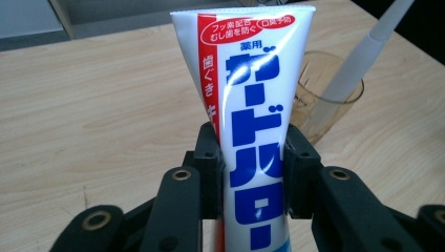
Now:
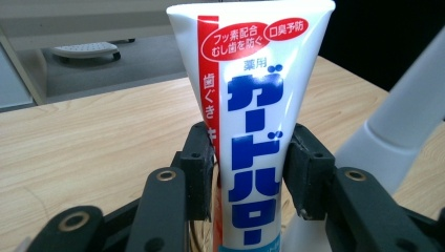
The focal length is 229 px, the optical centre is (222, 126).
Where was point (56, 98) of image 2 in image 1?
[81, 26]
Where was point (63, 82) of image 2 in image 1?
[84, 10]
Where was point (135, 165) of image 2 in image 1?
hidden
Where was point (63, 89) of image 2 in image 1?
[86, 18]
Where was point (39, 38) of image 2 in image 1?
out of view
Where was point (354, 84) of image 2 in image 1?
[372, 26]
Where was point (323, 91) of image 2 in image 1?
[347, 31]
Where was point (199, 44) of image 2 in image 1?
moved
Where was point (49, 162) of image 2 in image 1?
[166, 68]
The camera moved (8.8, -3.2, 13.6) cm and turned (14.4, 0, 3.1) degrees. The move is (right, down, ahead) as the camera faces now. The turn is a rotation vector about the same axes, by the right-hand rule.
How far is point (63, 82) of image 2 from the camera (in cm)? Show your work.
In image 1: (84, 10)
Lens distortion: small
Without the rotation = (84, 10) rotated by (-14.4, 0, -3.1) degrees = (91, 82)
Shift in x = 91 - 63 = 28 px
Pixels from centre = 91 - 222 = -131 px
Depth = (focal length * move right - pixels from centre * move ahead) / shift = (229 * 8.8 - (-131) * 13.6) / 28 = (2015.2 - (-1781.6)) / 28 = 3796.8 / 28 = 135.6 cm
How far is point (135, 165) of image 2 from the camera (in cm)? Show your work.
In image 1: hidden, so can't triangulate
Depth by eye ≈ 24.0 cm
